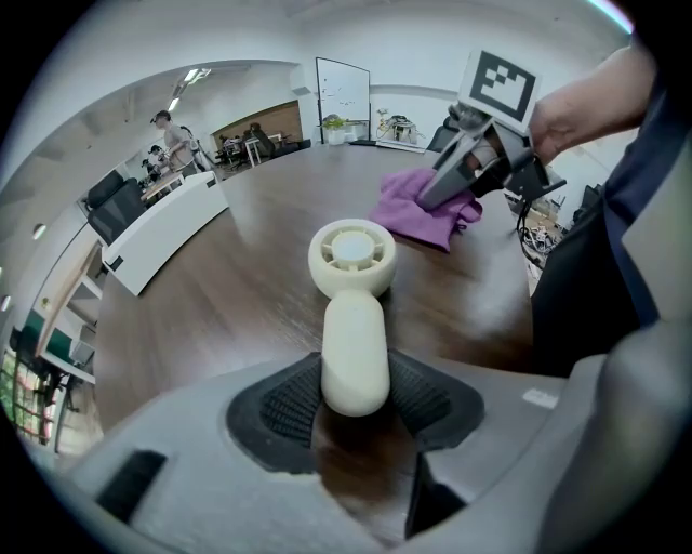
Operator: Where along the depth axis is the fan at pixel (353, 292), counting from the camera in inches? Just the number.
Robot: 4.2
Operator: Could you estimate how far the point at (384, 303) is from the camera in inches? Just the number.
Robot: 5.5
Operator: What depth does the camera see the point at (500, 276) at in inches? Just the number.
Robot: 6.1
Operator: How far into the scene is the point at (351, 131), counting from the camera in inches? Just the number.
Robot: 86.0
